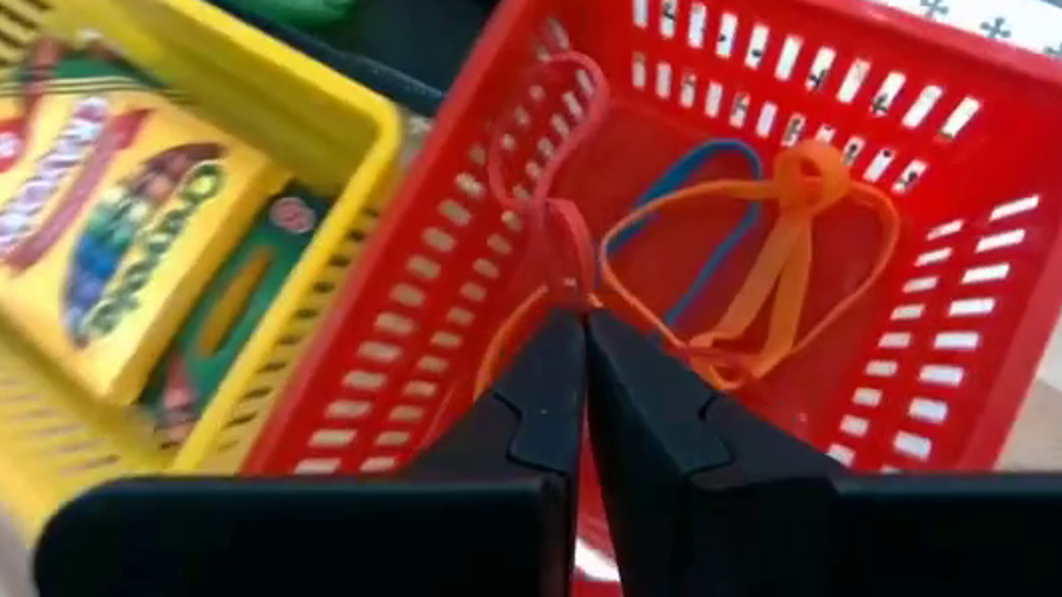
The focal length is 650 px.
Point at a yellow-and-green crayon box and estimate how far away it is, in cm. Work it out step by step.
Location: (86, 208)
Edge pixels: (10, 323), (164, 97)
Apparent span = sqrt((164 - 10)**2 + (323 - 97)**2) = 273 px
Actual span ~ 7.0 cm
Depth = focal length * actual span / apparent span = 650 * 7.0 / 273 = 16.7 cm
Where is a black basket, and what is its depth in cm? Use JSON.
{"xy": [398, 46], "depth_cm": 20.3}
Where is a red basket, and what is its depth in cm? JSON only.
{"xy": [739, 50], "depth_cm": 14.4}
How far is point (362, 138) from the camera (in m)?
0.147
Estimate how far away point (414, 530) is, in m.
0.034
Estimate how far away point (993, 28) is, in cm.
16.9
